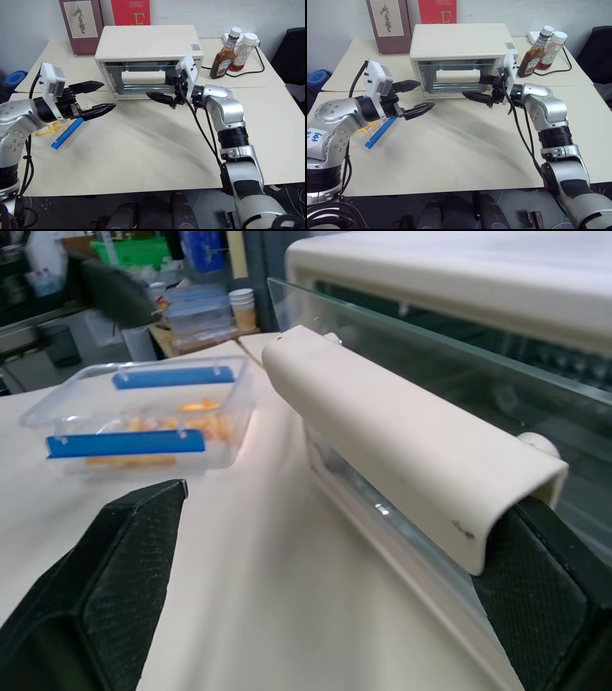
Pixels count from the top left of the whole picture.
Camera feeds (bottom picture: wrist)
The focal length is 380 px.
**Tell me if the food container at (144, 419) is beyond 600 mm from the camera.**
no

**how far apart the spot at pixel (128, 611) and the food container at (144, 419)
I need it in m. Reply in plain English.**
Straight-line distance, the spot at pixel (128, 611) to the food container at (144, 419): 0.297 m.

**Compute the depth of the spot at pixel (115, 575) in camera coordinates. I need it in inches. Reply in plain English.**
From the lens, the spot at pixel (115, 575) is about 2.5 in away.

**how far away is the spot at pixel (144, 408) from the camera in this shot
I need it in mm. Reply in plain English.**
The spot at pixel (144, 408) appears at a camera distance of 468 mm.

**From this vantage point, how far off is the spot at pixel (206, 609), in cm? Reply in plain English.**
Looking through the camera, the spot at pixel (206, 609) is about 23.6 cm away.

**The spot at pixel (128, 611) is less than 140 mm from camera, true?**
yes

